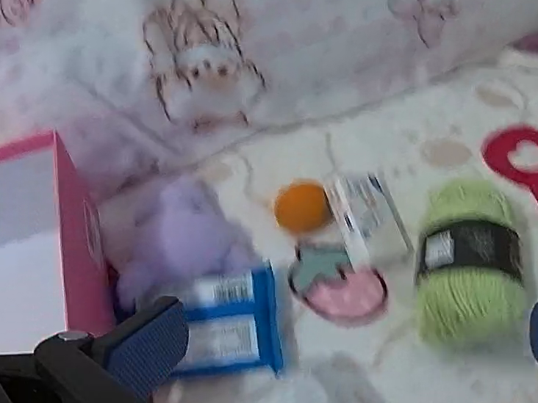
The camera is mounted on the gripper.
If the purple plush toy located at (186, 236) and the orange ball located at (301, 205) are sorted by x with reverse=True, which ends up last, the purple plush toy located at (186, 236) or the orange ball located at (301, 205)?
=> the purple plush toy
If this photo were mirrored left-to-right, would the green yarn ball located at (469, 280) then appear to the right of the purple plush toy located at (186, 236)?
=> no
A hand reaching in from which edge of the photo is more likely to knock the green yarn ball located at (469, 280), right or left?
=> right
